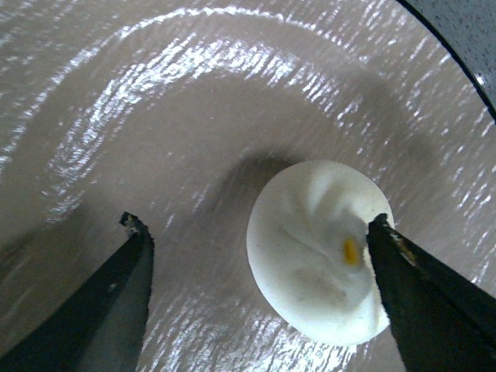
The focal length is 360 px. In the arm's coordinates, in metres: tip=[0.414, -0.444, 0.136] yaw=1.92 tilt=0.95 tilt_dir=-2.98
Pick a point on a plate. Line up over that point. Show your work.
Plate: at (147, 75)
Where the gripper would land: (245, 240)
Offset right in the picture ≈ -0.035 m
Offset up in the picture ≈ 0.051 m
Picture right, in the arm's axes = (cos(yaw), sin(yaw)) = (cos(1.92), sin(1.92)) = (-0.342, 0.940)
Picture up, in the arm's axes = (-sin(yaw), cos(yaw)) = (-0.940, -0.342)
Move = offset right × picture right + offset up × picture up = -0.035 × (-0.342, 0.940) + 0.051 × (-0.940, -0.342) = (-0.036, -0.050) m
Target = tip + move = (0.414, -0.444) + (-0.036, -0.050) = (0.378, -0.494) m
Length of the move = √((-0.036)² + (-0.050)²) = 0.062 m
Lined up before moving (within 0.02 m)? 0.062 ≥ 0.02, so no
